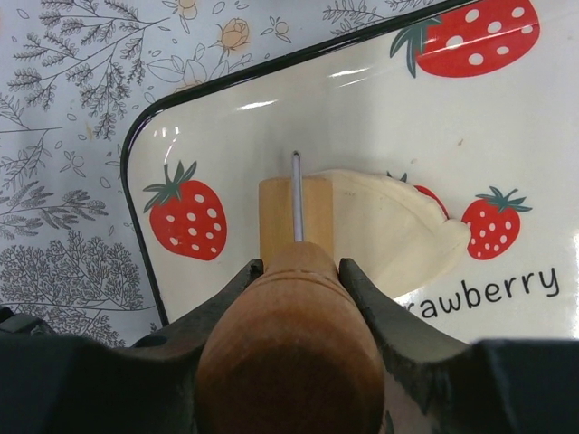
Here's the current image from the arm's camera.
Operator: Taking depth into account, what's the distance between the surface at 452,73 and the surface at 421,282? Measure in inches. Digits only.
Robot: 4.8
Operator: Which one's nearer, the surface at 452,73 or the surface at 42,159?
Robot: surface at 452,73
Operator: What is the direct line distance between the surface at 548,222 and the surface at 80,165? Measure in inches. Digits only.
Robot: 11.4
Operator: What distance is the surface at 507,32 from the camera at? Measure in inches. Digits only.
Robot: 8.4
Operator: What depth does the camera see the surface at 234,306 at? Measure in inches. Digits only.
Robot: 3.1
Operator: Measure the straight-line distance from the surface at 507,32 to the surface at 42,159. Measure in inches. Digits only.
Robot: 11.8
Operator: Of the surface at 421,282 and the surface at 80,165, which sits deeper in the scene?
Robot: surface at 80,165
